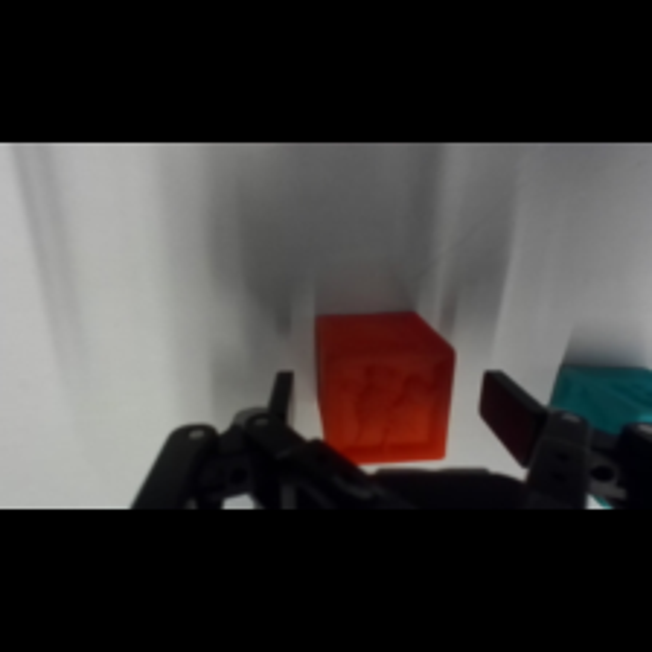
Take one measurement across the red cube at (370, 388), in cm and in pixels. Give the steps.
Actual size ≈ 5.5 cm
Edges: (318, 391), (448, 384)
Size in pixels = sqrt((448 - 318)^2 + (391 - 384)^2) = 130 px
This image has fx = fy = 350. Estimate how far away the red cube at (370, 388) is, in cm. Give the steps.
Distance from the camera = focal length * actual size / size in pixels = 350 * 5.5 / 130 = 14.8 cm
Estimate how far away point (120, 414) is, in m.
0.20
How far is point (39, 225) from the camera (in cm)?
16.4
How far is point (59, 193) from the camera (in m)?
0.16
